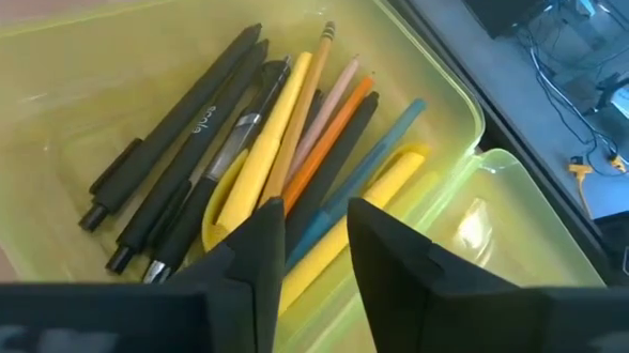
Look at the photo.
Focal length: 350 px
- From the viewpoint of someone facing the lens, which side is the black pen at (173,246) on when compared to the pencil at (273,187), left or right?
= right
- Switching this landscape shot to portrait by rotating it 90 degrees to the right, is the black pen at (173,246) below or above the pencil at (273,187)?
= above
